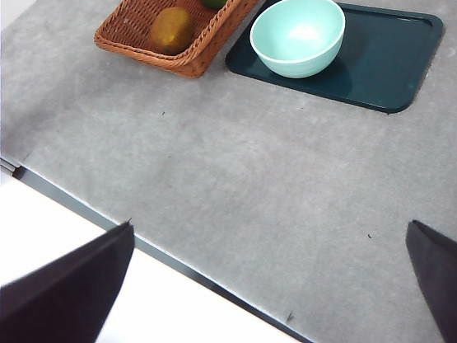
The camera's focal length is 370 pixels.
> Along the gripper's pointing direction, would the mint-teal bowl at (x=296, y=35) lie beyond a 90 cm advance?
No.
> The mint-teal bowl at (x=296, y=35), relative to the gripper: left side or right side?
right
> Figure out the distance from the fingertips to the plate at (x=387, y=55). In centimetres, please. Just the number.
41.0
